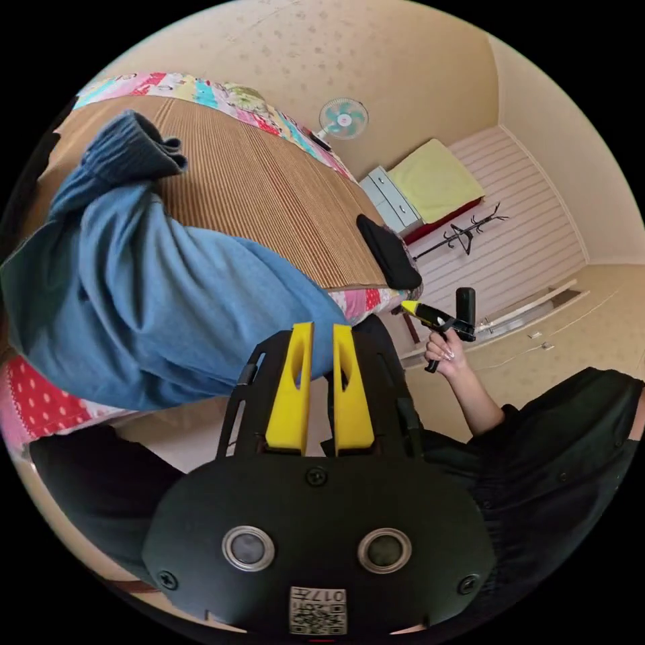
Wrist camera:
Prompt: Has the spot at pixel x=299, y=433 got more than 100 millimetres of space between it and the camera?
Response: No.

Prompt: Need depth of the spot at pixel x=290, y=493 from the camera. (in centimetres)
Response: It's about 4.1 centimetres away.

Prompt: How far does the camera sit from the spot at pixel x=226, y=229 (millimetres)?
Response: Roughly 258 millimetres.

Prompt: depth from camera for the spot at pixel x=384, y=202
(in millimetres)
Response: Roughly 1919 millimetres from the viewpoint.

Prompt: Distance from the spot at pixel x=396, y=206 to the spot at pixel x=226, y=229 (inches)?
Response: Looks like 89.8 inches.

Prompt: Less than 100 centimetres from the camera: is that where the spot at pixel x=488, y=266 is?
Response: No.

